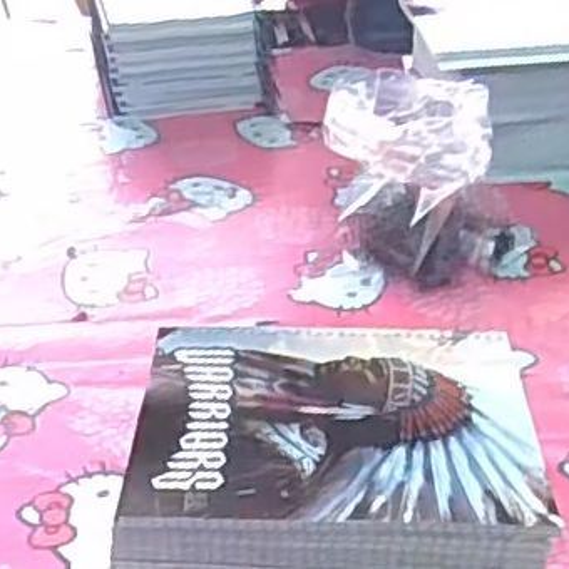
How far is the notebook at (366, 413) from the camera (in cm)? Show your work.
Endpoints: (133, 443), (541, 452)
Actual span ~ 20.9 cm
Span in pixels = sqrt((541 - 133)**2 + (452 - 443)**2) = 408 px
Focal length ~ 980 px
Depth = focal length * actual span / span in pixels = 980 * 20.9 / 408 = 50.2 cm
